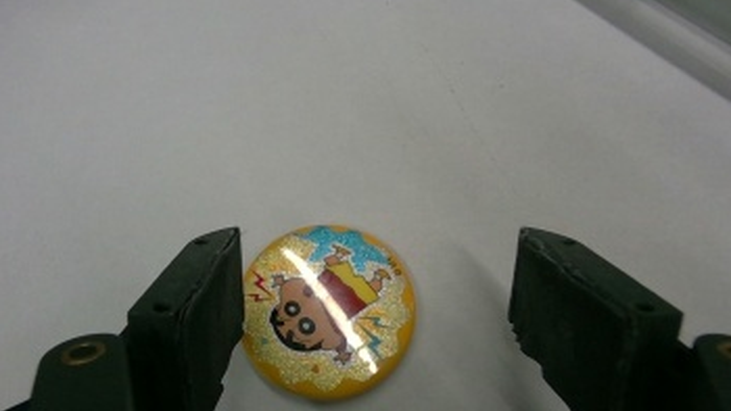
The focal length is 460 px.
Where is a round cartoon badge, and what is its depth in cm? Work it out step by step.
Position in the image: (326, 284)
Edge pixels: (326, 399), (332, 226)
Size in pixels = √((332 - 326)² + (399 - 226)²) = 173 px
Physical size ≈ 4.3 cm
Distance = focal length · physical size / size in pixels = 460 · 4.3 / 173 = 11.4 cm
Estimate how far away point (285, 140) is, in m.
0.14
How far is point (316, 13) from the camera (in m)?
0.16
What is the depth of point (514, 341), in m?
0.11
